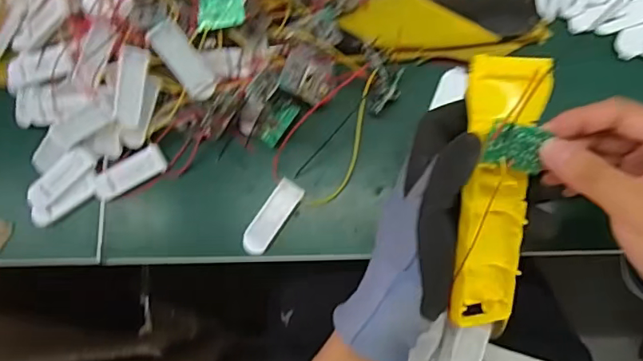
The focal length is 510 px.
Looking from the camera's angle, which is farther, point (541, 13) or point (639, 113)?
point (541, 13)

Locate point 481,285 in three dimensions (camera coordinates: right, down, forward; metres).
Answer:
(0.099, 0.065, 0.322)

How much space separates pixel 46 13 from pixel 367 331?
317 mm

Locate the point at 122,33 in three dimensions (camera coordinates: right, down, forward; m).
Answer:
(-0.138, -0.102, 0.353)

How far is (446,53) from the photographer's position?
392 mm

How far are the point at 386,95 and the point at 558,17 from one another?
14.7 centimetres

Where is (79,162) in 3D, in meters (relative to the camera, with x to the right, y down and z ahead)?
(-0.189, -0.014, 0.396)

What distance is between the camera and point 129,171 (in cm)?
39.5

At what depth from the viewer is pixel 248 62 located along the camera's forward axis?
37.7 centimetres

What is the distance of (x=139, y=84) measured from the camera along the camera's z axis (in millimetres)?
361

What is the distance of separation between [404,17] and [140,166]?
0.232 meters

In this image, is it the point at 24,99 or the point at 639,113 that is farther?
the point at 24,99

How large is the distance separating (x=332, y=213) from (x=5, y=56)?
0.935 ft

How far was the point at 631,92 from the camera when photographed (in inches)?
15.14

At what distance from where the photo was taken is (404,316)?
28.4 centimetres

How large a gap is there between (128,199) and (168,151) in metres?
0.049

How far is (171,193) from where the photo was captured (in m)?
0.402

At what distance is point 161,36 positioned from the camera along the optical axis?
0.342 m

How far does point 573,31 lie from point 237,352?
553 millimetres

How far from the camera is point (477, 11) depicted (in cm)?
38.4

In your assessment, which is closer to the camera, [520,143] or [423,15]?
[520,143]
